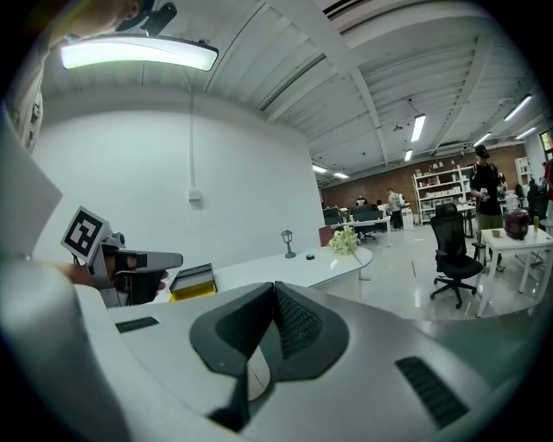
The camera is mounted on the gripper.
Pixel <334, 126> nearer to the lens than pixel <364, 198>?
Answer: Yes
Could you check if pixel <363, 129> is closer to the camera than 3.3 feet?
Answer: No
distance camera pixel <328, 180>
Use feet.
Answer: 16.7 feet
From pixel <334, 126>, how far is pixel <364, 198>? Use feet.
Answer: 11.8 feet
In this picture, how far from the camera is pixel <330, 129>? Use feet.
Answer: 7.4 feet
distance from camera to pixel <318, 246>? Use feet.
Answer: 6.6 feet
